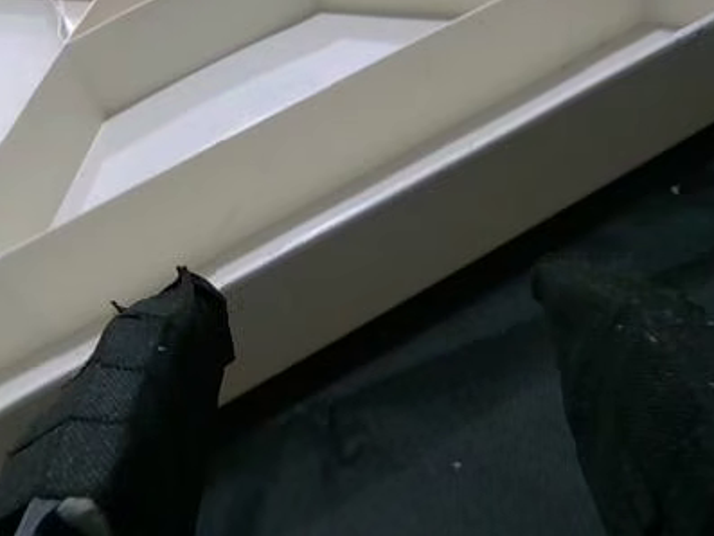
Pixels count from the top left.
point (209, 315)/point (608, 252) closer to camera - point (209, 315)
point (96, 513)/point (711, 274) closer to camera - point (96, 513)
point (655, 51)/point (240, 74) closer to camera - point (655, 51)
